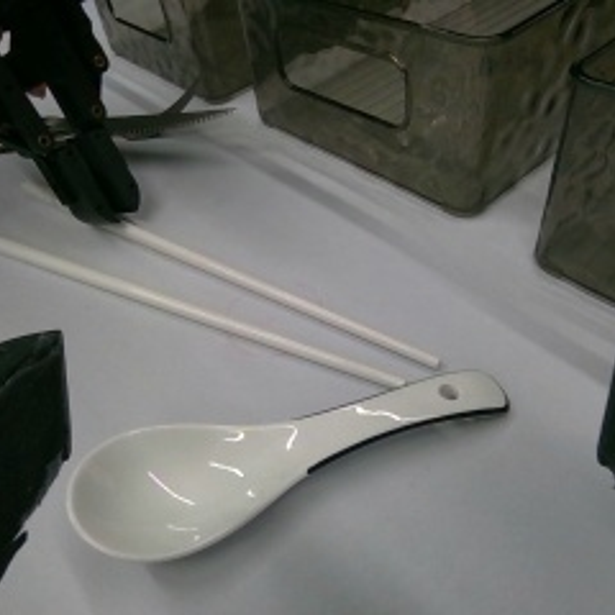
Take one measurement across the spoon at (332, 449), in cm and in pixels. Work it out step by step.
Actual span ≈ 13.2 cm
Edge pixels: (69, 515), (507, 406)
Span in the image = √((507 − 69)² + (515 − 406)²) = 451 px
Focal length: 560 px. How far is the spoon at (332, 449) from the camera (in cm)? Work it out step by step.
Distance = focal length × actual span / span in the image = 560 × 13.2 / 451 = 16.4 cm
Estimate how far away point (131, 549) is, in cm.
14.9
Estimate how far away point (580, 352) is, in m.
0.184
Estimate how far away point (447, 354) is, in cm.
19.3
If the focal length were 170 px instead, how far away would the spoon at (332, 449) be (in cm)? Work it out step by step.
Distance = focal length × actual span / span in the image = 170 × 13.2 / 451 = 5.0 cm
